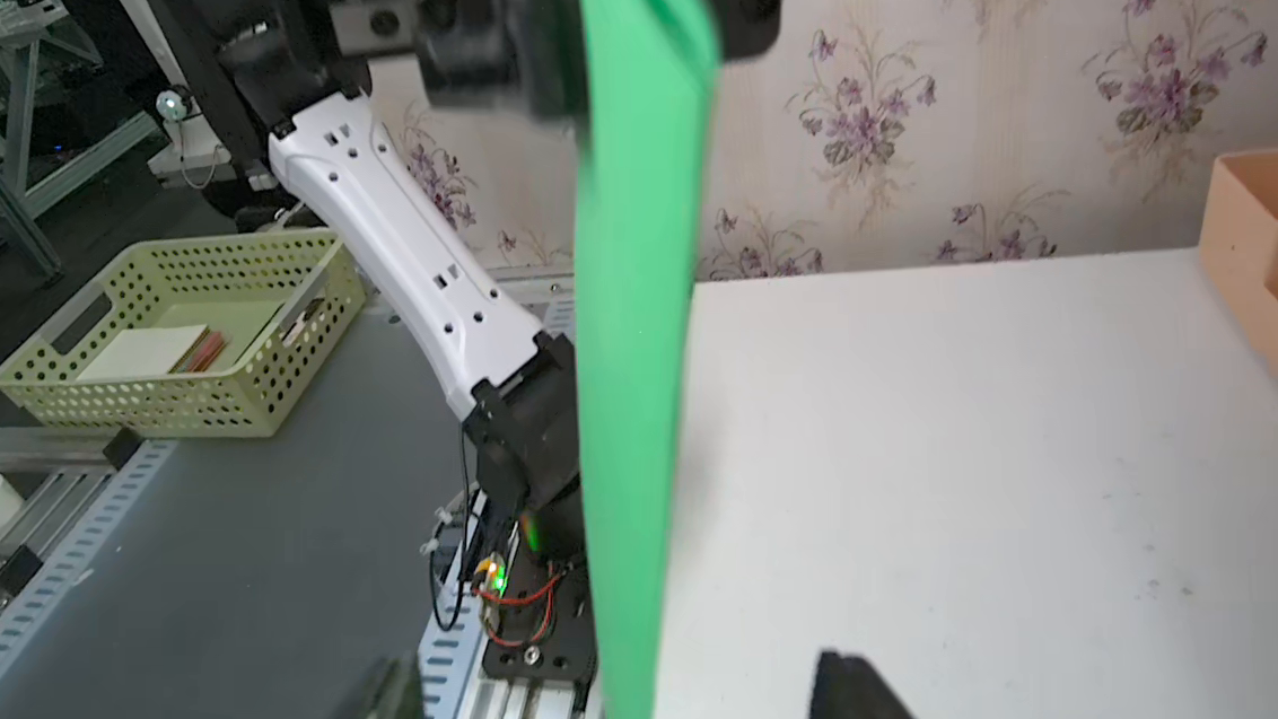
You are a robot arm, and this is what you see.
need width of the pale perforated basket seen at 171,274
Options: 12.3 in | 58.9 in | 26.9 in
12.3 in
